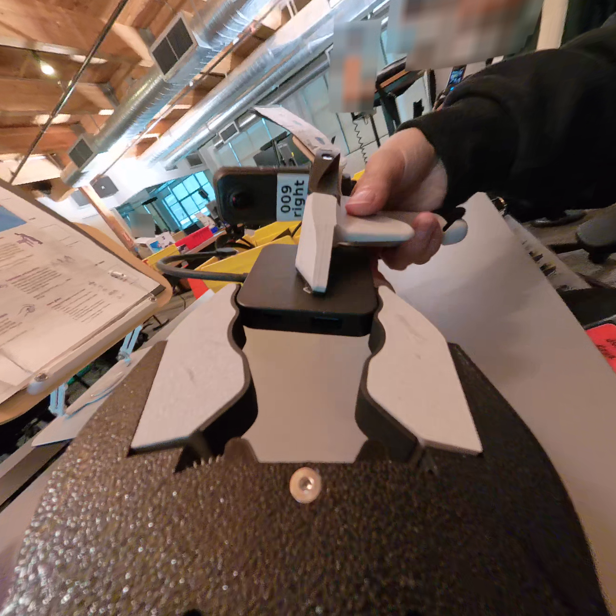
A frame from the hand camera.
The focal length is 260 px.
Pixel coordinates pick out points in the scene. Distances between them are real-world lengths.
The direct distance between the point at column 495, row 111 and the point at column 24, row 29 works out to 179.1 in.
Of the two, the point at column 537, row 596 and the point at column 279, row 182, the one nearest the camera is the point at column 537, row 596.
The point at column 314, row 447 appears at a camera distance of 7.9 in.
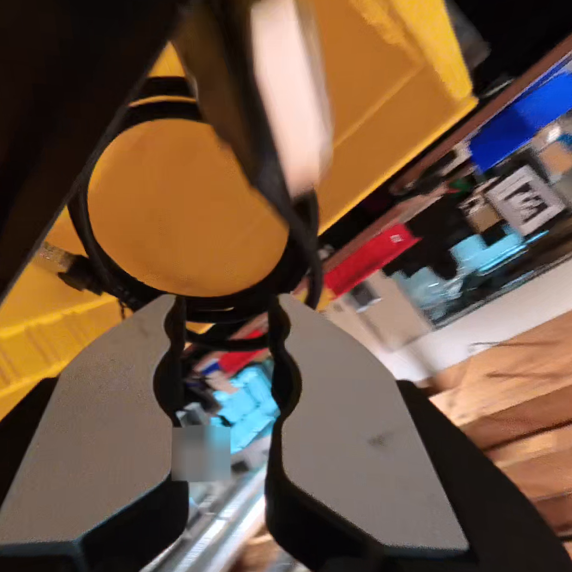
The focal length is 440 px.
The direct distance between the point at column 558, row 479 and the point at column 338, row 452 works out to 194.5 in.
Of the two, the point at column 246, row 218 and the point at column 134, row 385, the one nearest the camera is the point at column 134, row 385.
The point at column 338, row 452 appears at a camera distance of 3.0 in.
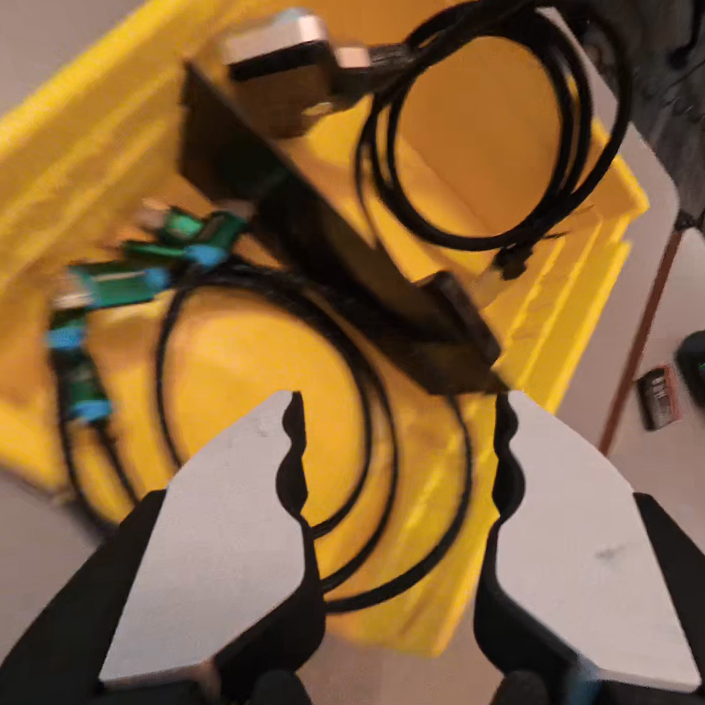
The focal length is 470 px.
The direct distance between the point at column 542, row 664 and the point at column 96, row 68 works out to 7.4 in.
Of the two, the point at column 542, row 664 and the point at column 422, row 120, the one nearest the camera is the point at column 542, row 664.
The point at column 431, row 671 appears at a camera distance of 10.9 in.
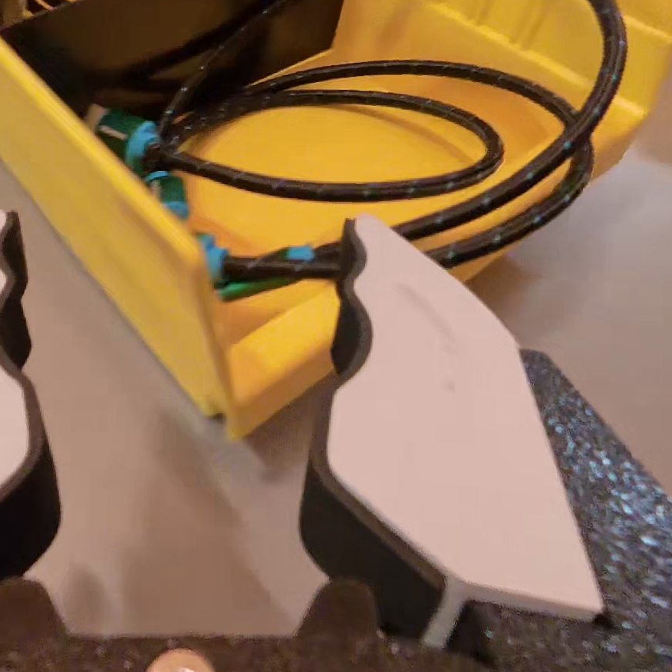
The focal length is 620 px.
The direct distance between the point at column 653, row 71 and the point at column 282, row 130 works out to 5.7 in.
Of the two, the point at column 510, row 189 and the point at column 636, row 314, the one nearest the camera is the point at column 510, row 189.
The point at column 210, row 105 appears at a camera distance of 11.0 in.
